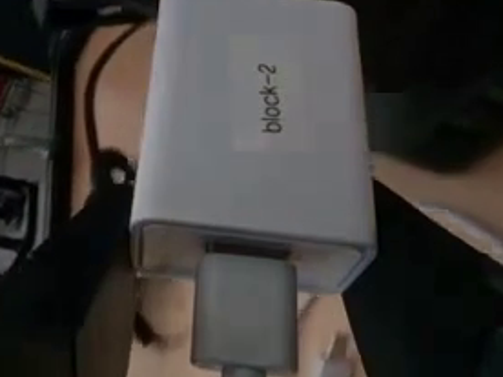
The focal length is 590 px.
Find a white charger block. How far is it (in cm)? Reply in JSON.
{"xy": [254, 163], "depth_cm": 8.6}
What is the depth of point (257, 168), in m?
0.085
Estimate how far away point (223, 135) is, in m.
0.088
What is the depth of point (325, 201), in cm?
8.4
